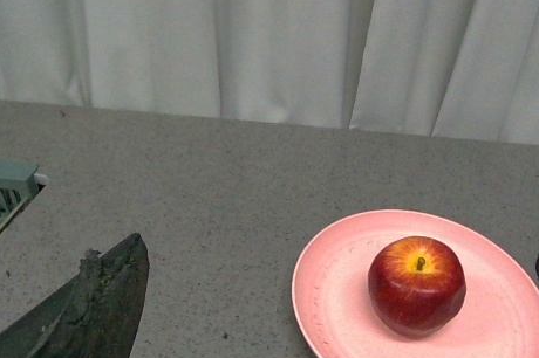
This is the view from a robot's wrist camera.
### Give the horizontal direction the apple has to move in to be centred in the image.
Left.

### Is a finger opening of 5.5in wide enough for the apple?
Yes.

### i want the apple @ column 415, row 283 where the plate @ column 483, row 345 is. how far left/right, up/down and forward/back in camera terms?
Right 2.6in, then down 2.4in, then forward 1.2in.

